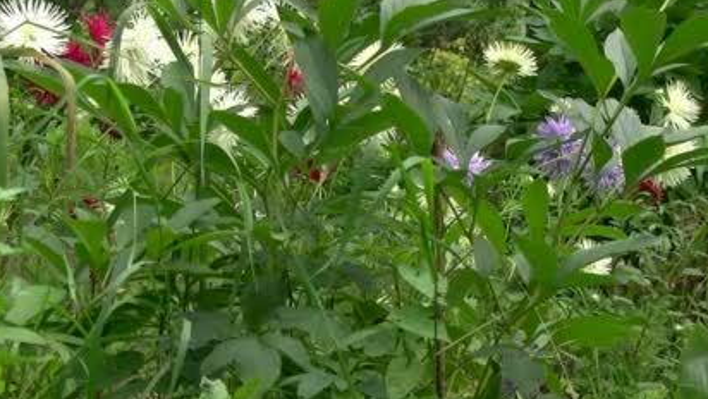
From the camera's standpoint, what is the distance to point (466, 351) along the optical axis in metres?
1.89

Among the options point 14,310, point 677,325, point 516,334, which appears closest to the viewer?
point 14,310

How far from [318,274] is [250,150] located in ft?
0.54

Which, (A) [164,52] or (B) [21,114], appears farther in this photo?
(B) [21,114]

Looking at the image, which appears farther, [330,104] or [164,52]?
[164,52]

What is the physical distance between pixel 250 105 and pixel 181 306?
1.27 ft

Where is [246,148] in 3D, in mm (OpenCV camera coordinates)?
(-125, -59, 1696)

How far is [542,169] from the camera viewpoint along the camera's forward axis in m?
2.42

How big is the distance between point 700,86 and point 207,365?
270cm

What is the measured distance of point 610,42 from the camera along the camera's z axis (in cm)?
181

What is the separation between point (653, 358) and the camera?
2538 mm

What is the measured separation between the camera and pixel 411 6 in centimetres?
164

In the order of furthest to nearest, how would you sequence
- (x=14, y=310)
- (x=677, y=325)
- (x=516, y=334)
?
(x=677, y=325)
(x=516, y=334)
(x=14, y=310)

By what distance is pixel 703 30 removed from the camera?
5.41ft

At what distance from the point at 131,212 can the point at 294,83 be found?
1.22 ft

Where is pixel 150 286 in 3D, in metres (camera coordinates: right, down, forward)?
(-0.25, 0.11, 1.84)

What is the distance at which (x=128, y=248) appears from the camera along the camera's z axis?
5.27 feet

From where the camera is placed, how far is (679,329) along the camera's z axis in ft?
8.67

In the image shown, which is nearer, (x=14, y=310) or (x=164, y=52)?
(x=14, y=310)

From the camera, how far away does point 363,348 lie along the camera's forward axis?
1.71 m

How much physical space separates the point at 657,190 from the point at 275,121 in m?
1.22

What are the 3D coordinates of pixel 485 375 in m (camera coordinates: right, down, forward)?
(0.16, 0.22, 1.80)

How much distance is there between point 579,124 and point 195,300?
0.70 m
